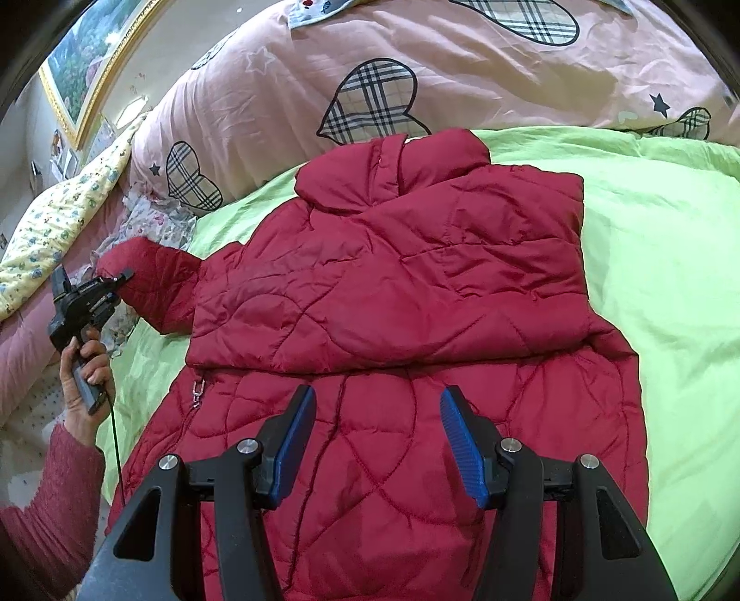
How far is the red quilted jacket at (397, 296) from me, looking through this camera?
approx. 20.7 centimeters
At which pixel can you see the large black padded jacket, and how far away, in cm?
I can't tell, because I don't see any large black padded jacket.
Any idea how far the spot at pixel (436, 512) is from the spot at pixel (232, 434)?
approx. 17.9 centimeters
